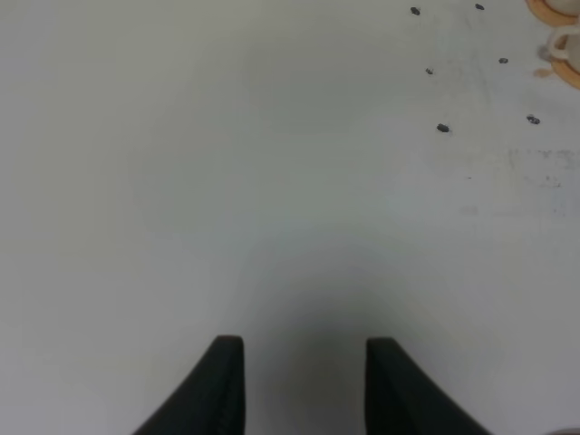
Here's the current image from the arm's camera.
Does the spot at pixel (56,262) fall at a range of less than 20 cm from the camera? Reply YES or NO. NO
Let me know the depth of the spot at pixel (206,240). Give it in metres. 0.354
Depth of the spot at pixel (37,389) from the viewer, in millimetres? 302
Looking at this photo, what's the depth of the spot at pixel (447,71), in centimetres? 44.6
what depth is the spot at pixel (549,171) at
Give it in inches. 15.6
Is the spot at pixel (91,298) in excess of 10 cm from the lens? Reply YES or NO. YES
